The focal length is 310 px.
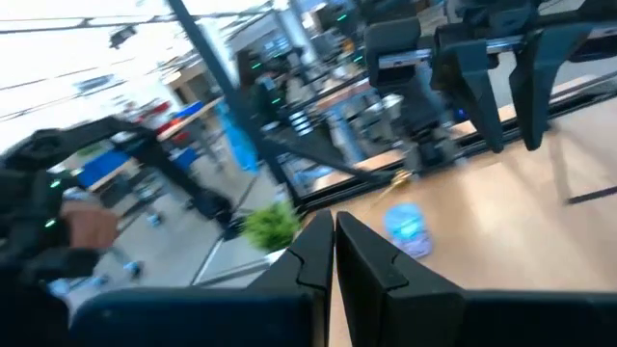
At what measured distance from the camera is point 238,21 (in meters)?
4.22

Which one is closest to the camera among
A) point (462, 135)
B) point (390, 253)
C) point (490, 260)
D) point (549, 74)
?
point (390, 253)

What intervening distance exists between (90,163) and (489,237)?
12.245ft

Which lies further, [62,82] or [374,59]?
[62,82]

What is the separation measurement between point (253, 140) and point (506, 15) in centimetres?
61.9

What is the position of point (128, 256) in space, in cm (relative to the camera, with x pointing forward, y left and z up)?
(369.4, 211.7, -101.1)

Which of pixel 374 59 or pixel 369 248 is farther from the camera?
pixel 374 59

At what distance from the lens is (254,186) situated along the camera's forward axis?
377.4 cm

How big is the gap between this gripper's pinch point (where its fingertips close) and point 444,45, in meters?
0.17

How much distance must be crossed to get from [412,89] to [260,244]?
1.449 ft

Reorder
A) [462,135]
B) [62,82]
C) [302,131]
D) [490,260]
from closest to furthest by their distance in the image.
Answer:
[490,260]
[462,135]
[302,131]
[62,82]

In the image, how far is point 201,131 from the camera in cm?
503.0

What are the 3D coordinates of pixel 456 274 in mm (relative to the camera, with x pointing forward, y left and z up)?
(465, -223, -153)

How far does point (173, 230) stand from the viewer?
12.923 feet

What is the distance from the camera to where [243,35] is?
427.0cm

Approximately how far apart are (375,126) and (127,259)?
2.96 meters

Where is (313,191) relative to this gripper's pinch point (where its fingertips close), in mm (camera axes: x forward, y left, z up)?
(816, -9, -39)

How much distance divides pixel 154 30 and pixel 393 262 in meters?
5.50

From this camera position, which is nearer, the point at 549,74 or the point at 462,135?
the point at 549,74

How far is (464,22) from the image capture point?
0.719 ft

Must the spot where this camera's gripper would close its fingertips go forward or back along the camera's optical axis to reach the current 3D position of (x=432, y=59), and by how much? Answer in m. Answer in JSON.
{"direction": "forward", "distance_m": 0.126}

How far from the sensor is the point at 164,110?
4.87 meters

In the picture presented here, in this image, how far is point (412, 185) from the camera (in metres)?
0.72

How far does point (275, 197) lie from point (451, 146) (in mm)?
2566

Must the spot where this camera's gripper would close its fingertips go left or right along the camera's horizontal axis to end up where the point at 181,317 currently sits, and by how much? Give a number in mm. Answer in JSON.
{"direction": "left", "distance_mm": 24}

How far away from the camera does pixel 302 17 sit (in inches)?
123.53

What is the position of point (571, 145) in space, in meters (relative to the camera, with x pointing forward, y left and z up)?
(0.572, -0.487, 0.049)
